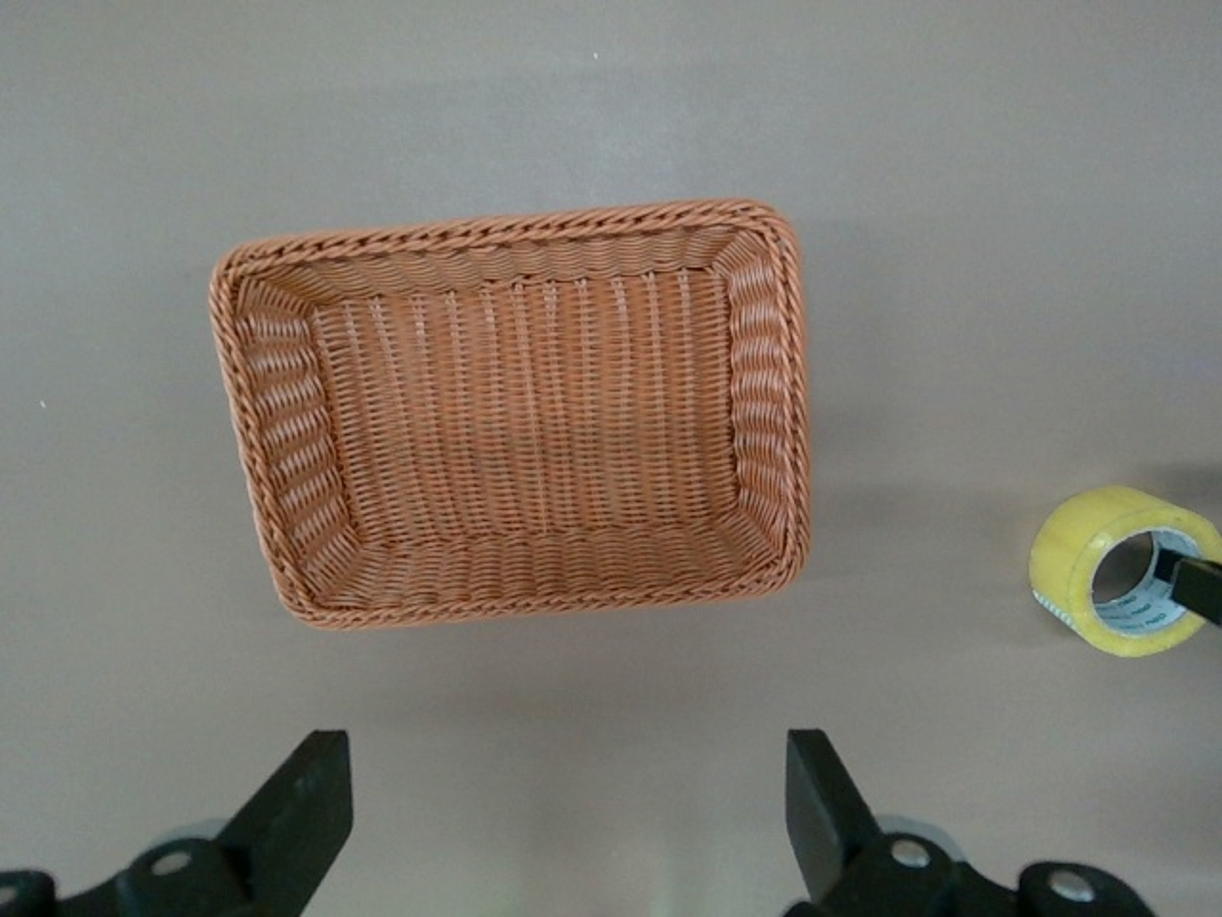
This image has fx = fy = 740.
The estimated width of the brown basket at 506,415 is 241 mm.
